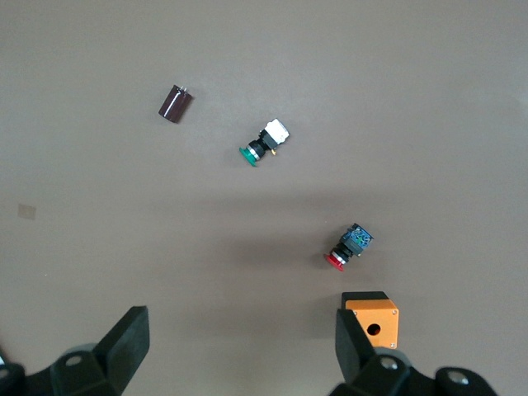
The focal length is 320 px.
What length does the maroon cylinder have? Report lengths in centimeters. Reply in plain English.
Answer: The estimated length of the maroon cylinder is 5.4cm.
